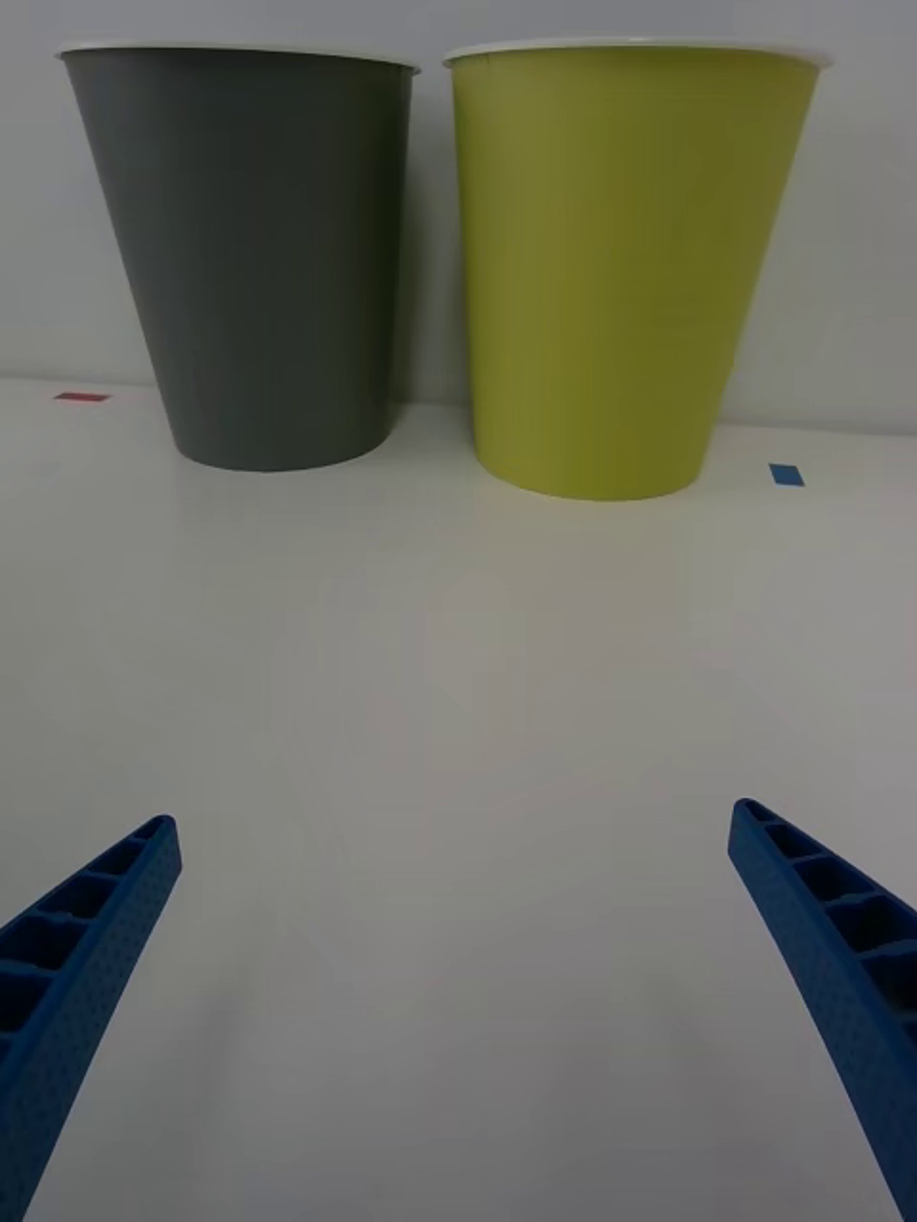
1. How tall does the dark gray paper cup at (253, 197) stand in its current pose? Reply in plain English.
It stands 22.4 centimetres high.
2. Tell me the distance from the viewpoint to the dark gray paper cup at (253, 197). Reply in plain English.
Looks like 40.0 centimetres.
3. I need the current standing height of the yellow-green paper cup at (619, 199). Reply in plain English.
It's 22.7 centimetres tall.
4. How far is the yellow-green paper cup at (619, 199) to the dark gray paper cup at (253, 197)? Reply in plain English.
Approximately 19.4 centimetres.
